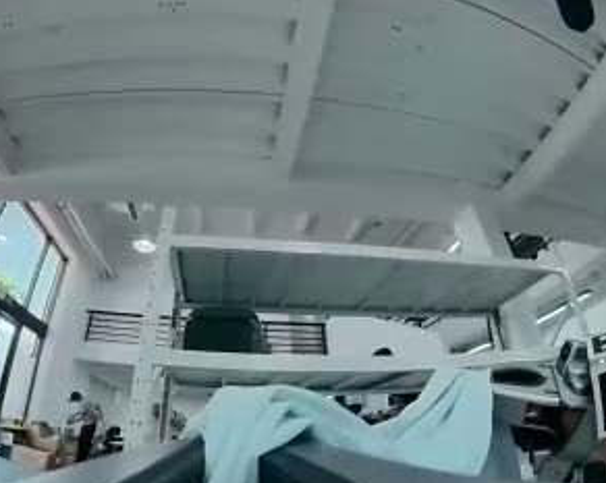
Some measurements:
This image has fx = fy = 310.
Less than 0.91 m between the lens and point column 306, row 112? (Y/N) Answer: N
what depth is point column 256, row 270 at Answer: 1.28 m
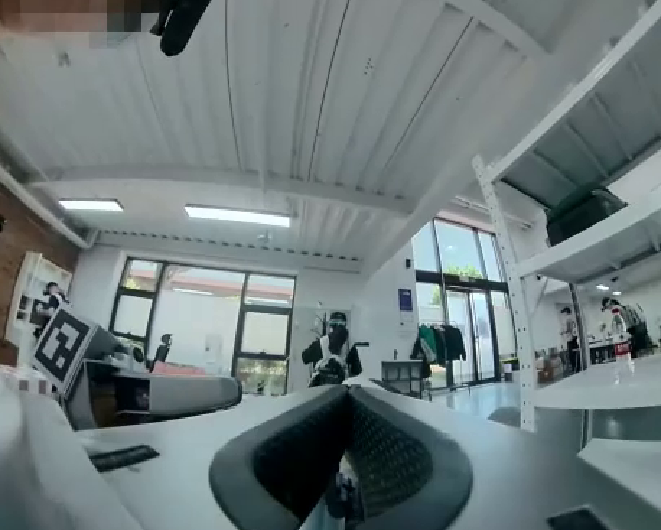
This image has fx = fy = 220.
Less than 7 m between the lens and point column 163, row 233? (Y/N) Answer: Y
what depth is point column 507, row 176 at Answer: 0.72 m
